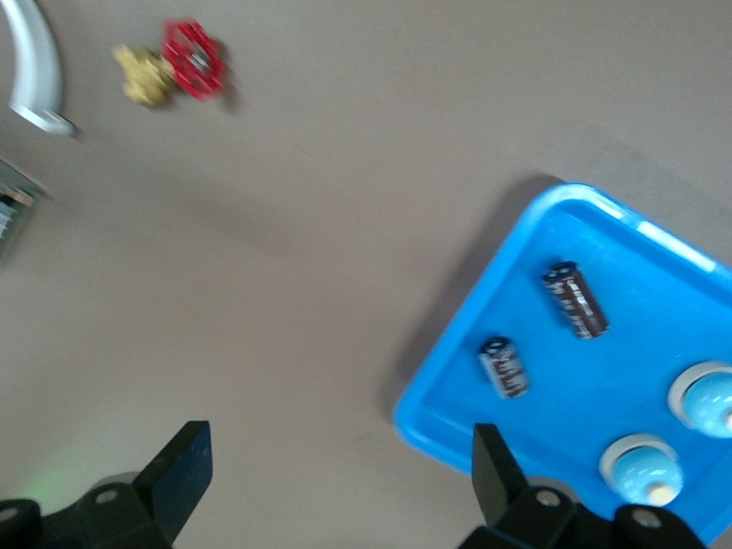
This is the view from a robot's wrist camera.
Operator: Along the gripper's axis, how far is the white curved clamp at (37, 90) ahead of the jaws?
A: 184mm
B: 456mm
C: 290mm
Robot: A
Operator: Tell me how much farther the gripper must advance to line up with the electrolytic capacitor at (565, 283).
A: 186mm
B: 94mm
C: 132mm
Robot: A
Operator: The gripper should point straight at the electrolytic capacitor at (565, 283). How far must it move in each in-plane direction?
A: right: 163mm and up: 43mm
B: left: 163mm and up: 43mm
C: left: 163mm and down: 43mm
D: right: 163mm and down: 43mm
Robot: A
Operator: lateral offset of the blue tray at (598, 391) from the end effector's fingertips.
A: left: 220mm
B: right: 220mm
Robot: B
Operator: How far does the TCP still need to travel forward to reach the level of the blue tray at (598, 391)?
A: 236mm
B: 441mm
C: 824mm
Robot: A
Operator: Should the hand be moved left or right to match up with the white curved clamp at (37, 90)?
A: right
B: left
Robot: B
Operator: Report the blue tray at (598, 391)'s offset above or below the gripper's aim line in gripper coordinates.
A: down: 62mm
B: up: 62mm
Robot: A
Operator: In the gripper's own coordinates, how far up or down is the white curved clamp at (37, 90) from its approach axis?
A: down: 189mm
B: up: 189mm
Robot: B
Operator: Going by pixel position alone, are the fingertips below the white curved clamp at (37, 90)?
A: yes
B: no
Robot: A
